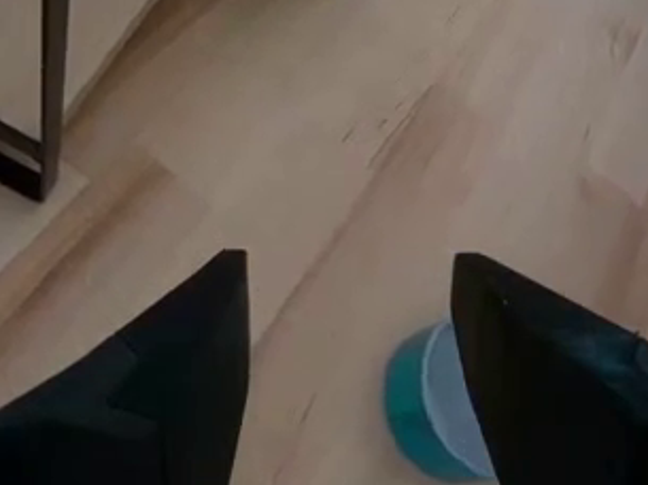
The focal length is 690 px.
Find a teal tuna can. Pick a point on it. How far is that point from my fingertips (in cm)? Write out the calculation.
Where the fingertips would meet: at (361, 288), depth ≈ 11.0 cm
Teal tuna can: at (432, 420), depth ≈ 25.2 cm
Ahead = object depth - fingertip depth = 25.2 - 11.0 = 14.2 cm
Right of the fingertips ≈ 3.9 cm
Down from the fingertips ≈ 7.3 cm
Total distance = sqrt(ahead^2 + right^2 + down^2) = sqrt(14.2^2 + 3.9^2 + 7.3^2) = 16.4 cm
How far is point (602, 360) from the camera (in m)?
0.07
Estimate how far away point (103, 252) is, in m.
0.27
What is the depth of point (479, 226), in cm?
33.8
